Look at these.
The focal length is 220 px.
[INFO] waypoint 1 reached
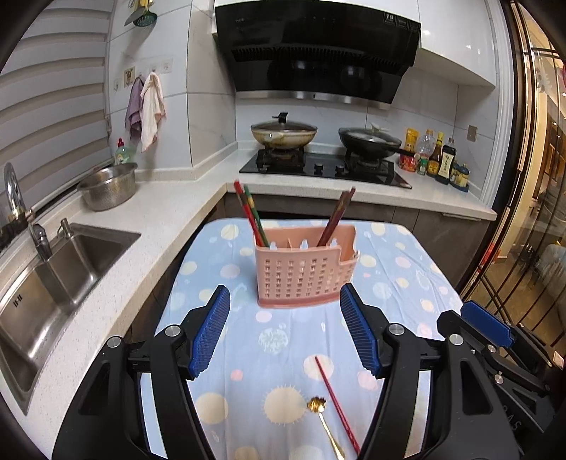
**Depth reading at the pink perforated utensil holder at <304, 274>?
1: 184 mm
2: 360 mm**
2

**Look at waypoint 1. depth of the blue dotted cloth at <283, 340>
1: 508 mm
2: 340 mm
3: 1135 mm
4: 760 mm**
2

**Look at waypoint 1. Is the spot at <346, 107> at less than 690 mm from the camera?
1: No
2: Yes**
1

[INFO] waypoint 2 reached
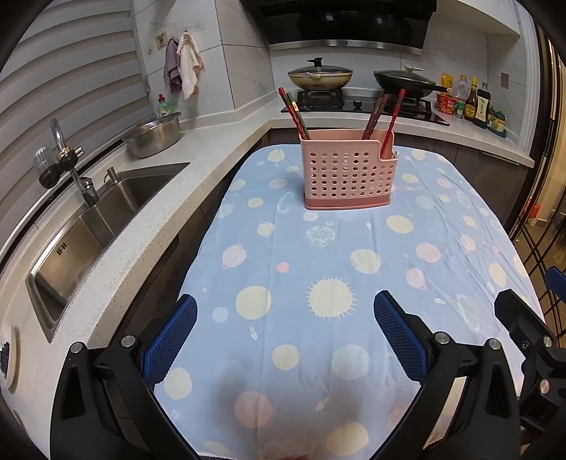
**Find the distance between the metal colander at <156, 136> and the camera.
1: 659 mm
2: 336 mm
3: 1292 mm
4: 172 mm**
1

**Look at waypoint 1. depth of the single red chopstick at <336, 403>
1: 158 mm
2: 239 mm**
2

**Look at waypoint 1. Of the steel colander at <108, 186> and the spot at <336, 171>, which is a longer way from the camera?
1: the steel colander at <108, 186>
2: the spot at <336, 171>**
2

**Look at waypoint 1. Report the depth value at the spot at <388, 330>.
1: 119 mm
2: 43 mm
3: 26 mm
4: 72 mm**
4

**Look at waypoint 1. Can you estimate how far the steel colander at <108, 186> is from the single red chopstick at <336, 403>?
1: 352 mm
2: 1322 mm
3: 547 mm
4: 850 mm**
4

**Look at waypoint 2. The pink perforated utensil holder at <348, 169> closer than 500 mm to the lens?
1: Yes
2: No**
1

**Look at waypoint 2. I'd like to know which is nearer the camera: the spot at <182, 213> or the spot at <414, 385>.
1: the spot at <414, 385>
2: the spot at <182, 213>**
1

